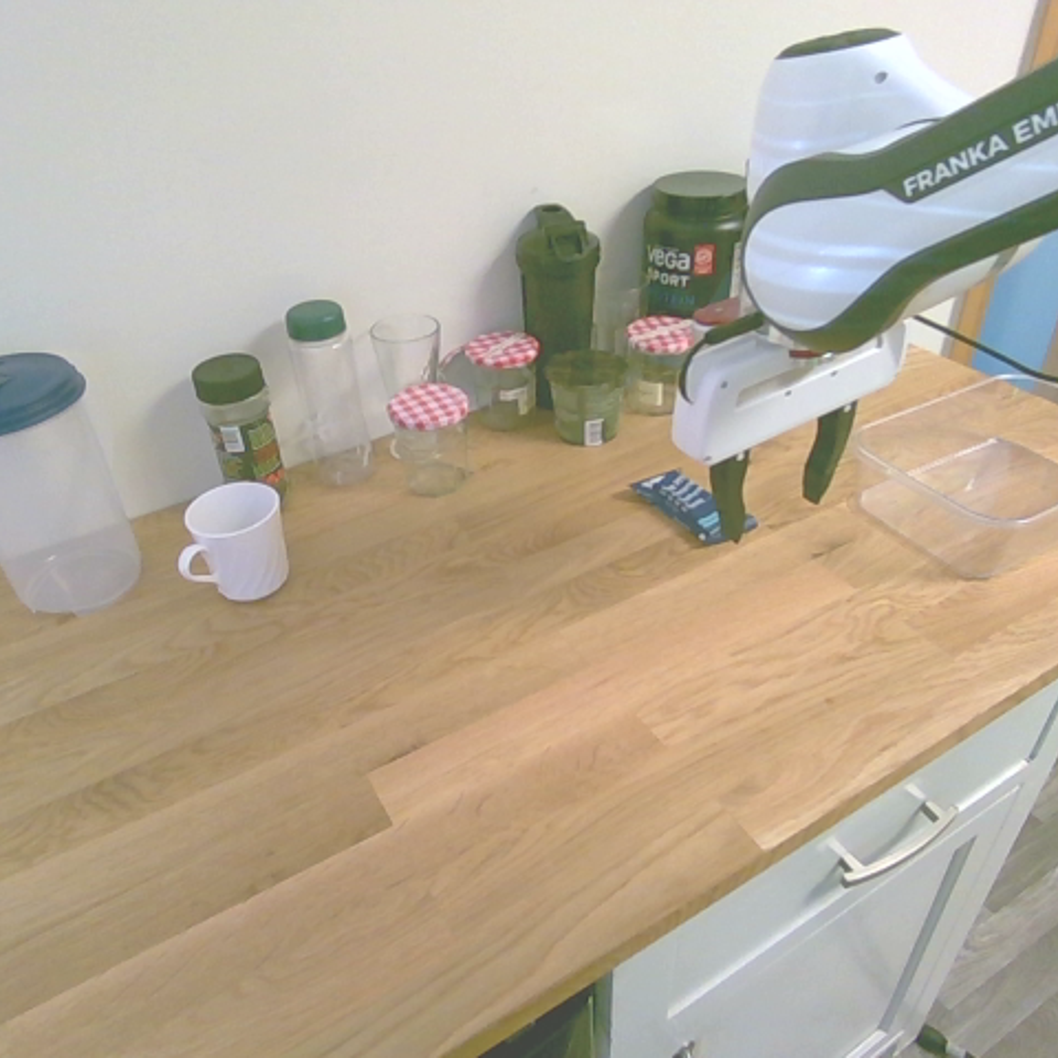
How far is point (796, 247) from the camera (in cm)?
43.1
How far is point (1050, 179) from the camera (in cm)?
34.6
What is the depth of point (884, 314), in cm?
42.5
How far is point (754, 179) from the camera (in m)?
0.55
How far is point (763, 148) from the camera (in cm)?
52.9
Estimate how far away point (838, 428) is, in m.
0.68
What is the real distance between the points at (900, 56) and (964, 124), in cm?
15.0
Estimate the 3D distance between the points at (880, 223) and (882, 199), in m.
0.01
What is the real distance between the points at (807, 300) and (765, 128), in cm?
15.0
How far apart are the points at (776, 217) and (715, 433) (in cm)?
18.7
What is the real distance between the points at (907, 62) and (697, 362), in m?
0.20
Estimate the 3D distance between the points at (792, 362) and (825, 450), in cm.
12.1
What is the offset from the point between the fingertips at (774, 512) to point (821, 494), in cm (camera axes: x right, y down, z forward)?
3.9, -1.5, 0.3
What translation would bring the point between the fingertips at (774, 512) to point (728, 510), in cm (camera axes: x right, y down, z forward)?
-4.7, -0.1, -3.3
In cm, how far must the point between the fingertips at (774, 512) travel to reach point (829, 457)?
6.1
